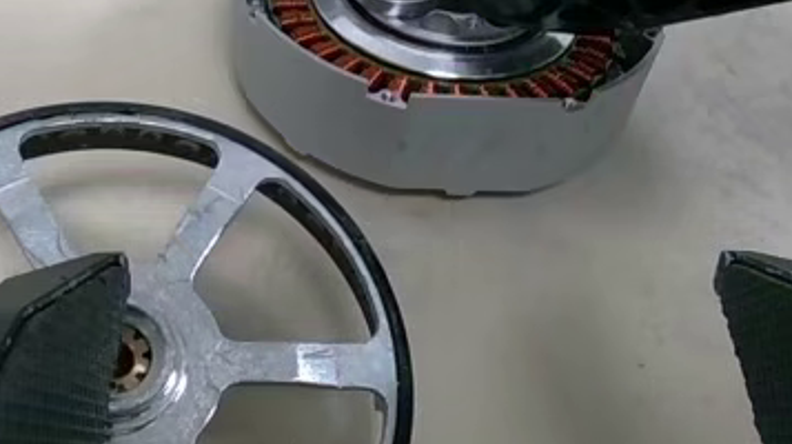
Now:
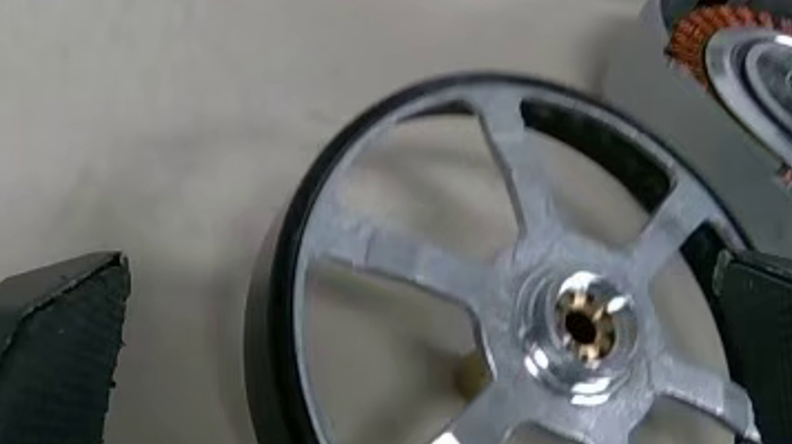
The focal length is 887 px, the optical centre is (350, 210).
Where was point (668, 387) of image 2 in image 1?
[233, 376]
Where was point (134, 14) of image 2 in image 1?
out of view
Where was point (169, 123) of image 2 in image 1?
out of view
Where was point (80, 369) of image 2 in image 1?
on the gripper
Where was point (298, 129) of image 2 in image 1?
out of view
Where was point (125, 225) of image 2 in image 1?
out of view
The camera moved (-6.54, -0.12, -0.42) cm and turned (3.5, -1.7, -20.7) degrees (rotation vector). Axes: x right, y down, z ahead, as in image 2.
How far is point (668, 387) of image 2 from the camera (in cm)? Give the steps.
Match in image 1: (233, 376)
Lens distortion: small
With the camera's turn undone = (233, 376) rotated by (-3.5, 1.7, 20.7) degrees = (197, 383)
Disparity in x = 197 - 668 = -471 px
Pixels from centre = 197 - 350 = -153 px
Depth = (focal length * move right - pixels from centre * move ahead) / disparity = (887 * (-6.54) - (-153) * (-0.42)) / (-471) = (-5800.98 - 64.26) / (-471) = -5865.24 / (-471) = 12.5 cm
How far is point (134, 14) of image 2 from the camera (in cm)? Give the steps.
Match in image 1: out of view, so can't triangulate
Depth by eye ~ 17.4 cm
